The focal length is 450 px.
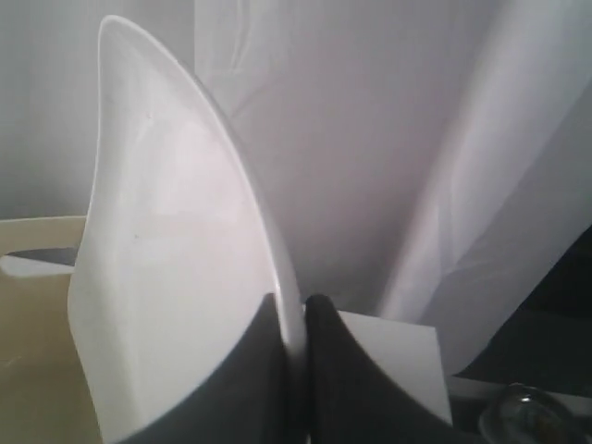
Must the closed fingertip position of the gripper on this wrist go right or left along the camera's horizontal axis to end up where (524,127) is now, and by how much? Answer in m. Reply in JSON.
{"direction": "right", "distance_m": 0.199}

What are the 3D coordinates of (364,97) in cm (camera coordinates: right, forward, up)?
(6.3, 40.9, 9.3)

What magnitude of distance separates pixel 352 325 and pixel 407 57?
10.71 inches

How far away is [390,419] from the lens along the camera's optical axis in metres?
0.07

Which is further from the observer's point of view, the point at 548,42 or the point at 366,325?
the point at 366,325

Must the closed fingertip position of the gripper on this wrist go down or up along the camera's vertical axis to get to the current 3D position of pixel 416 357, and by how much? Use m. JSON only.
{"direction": "down", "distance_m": 0.128}

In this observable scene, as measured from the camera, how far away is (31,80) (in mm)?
403

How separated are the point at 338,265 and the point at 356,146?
0.17 meters

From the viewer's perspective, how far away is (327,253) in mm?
544

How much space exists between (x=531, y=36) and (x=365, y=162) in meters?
0.17

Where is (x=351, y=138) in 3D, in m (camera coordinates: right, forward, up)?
(0.055, 0.438, 0.061)

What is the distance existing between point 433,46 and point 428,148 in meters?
0.10

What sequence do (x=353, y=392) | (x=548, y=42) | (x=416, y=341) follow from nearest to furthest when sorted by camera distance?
(x=353, y=392) < (x=548, y=42) < (x=416, y=341)

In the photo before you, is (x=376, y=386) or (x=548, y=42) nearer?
(x=376, y=386)

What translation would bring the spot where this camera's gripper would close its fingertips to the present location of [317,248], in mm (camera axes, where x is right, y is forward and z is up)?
(27, 419, -24)

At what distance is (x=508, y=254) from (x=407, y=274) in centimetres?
11.5

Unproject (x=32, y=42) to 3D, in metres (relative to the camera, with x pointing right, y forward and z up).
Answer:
(-0.216, 0.380, 0.131)

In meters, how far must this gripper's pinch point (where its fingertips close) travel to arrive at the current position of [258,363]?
0.04

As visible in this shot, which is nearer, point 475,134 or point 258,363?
point 258,363

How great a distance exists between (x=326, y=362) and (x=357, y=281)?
1.653 ft

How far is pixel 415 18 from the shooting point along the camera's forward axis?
36.6 cm

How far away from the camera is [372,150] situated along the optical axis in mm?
448

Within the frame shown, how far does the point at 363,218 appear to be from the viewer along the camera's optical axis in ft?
1.67

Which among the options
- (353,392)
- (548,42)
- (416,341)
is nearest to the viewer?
(353,392)

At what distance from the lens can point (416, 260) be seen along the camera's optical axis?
21.30 inches

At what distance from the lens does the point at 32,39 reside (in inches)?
14.90

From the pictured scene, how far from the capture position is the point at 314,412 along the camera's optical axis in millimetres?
76
